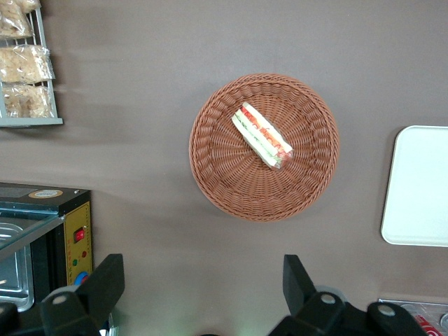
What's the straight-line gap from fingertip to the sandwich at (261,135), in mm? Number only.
350

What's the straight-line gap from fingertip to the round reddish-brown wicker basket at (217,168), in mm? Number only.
426

